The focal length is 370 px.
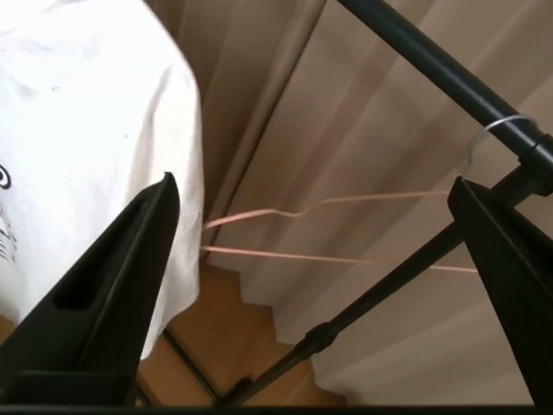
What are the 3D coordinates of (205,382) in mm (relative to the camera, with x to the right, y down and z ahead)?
(-245, 607, 1298)

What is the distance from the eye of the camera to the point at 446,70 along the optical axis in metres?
0.277

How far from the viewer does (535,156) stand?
0.264 meters

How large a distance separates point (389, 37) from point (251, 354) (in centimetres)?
137.0

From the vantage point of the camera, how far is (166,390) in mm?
1252

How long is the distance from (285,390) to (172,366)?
0.427 meters

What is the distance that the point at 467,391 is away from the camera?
99.0 centimetres

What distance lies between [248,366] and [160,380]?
0.323 meters

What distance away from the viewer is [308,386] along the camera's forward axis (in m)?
1.434

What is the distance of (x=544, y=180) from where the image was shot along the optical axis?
0.875 feet

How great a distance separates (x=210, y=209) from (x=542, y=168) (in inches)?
44.48

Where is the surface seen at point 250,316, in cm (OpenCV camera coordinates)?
(-10.4, 44.5, 152.6)

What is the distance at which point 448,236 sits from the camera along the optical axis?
13.41 inches

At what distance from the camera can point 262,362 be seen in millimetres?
1433

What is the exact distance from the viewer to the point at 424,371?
105.8 cm

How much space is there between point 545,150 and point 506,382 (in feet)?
2.845

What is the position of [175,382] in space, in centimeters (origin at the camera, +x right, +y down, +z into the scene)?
(-34.4, 59.8, 128.0)

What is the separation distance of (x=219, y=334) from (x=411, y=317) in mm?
768
